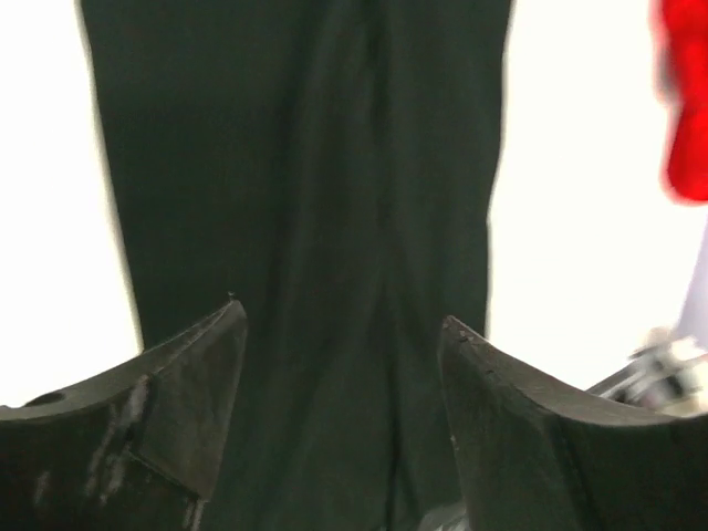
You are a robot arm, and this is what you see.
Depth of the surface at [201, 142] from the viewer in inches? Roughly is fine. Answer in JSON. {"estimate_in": 8}
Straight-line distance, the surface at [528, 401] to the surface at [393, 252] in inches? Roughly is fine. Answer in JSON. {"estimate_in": 8}
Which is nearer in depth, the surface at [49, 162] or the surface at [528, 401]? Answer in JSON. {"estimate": "surface at [528, 401]"}
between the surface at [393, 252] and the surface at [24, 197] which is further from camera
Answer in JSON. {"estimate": "surface at [393, 252]"}
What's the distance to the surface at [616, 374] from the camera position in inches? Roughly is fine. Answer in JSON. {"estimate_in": 22}
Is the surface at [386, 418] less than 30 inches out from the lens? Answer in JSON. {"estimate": true}
